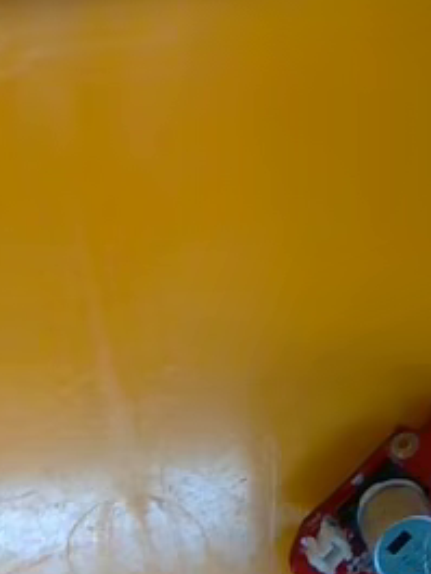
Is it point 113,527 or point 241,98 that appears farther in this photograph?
point 113,527

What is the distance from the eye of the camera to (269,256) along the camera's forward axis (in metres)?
0.171

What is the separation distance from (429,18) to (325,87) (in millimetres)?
23

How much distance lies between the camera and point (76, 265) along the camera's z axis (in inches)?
6.79

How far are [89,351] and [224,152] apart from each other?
2.01 inches

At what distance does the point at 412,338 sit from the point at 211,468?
53 mm

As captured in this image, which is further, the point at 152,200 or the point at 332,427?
the point at 332,427

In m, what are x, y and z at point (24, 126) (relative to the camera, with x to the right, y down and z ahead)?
(-0.036, -0.030, 0.160)

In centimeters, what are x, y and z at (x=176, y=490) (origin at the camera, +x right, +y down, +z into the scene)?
(-0.8, 4.5, 19.5)

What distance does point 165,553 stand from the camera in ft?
0.661

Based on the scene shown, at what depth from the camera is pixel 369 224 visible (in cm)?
16.7

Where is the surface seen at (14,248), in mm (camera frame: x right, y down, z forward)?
(-40, -8, 171)

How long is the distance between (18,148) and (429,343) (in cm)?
9.2

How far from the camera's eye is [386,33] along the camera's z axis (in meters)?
0.152

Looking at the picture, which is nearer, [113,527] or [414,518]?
[414,518]

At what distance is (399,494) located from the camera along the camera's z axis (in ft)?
0.570

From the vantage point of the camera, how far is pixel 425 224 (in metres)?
0.167

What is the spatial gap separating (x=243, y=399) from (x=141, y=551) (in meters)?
0.046

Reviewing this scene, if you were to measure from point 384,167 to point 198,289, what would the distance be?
45 mm

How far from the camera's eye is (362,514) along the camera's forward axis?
6.93 inches

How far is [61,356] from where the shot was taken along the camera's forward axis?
18.1 centimetres
